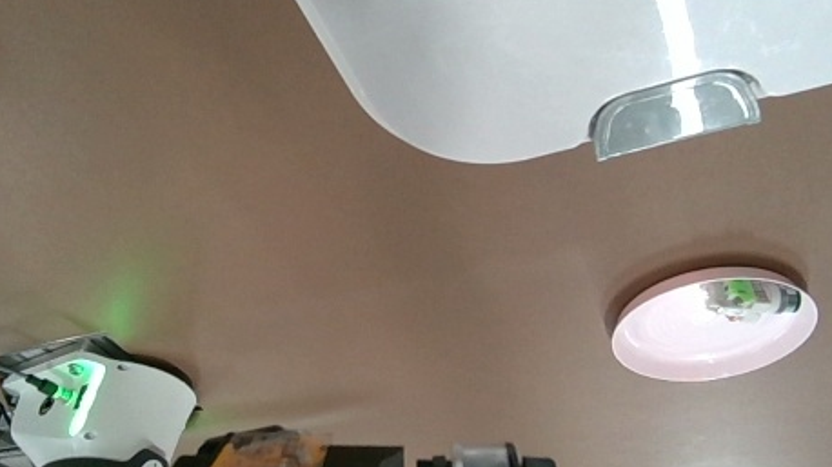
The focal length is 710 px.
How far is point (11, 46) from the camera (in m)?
0.443
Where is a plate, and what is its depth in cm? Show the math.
Location: (720, 322)
Edges: (613, 340), (815, 306)
Size in pixels = √((815 − 613)² + (340 − 306)²) = 205 px
Physical size ≈ 17.7 cm
Distance = focal length × physical size ÷ size in pixels = 710 × 17.7 ÷ 205 = 61.3 cm
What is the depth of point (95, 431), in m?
0.709
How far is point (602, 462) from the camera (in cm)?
94.9
